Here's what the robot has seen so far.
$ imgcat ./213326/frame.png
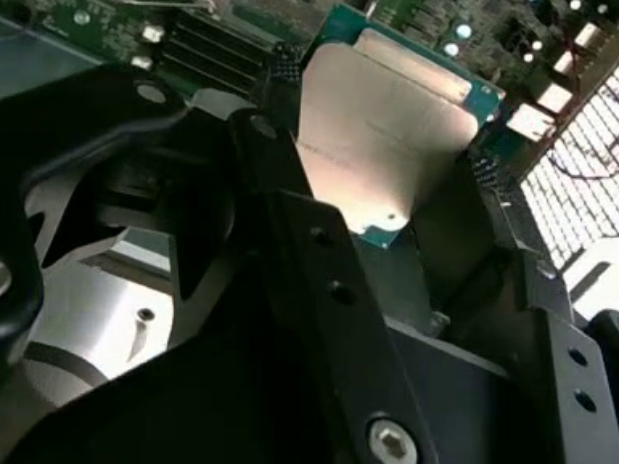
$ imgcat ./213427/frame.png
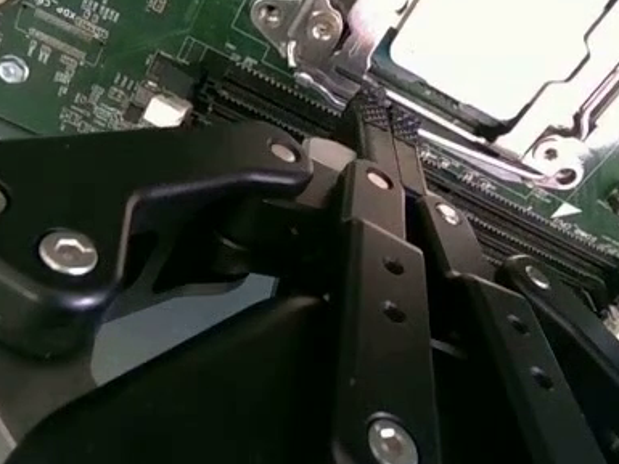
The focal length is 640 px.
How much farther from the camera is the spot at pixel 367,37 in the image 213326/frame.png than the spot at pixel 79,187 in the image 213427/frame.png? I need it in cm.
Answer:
5.0
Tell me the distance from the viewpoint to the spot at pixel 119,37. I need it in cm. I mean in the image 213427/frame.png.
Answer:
15.9
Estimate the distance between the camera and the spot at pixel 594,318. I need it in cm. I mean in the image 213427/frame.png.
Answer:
11.3
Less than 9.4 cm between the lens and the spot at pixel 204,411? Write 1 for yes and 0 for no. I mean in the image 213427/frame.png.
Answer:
1
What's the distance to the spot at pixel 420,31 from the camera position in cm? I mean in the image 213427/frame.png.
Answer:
14.7
